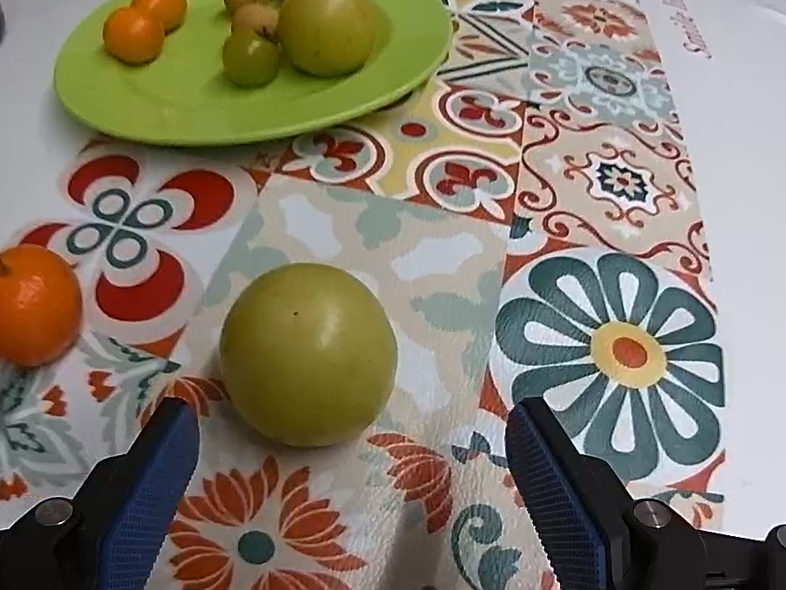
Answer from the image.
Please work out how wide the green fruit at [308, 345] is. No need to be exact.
4 centimeters
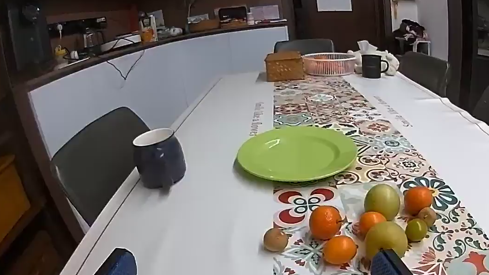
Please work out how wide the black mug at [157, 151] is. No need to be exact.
8 centimeters
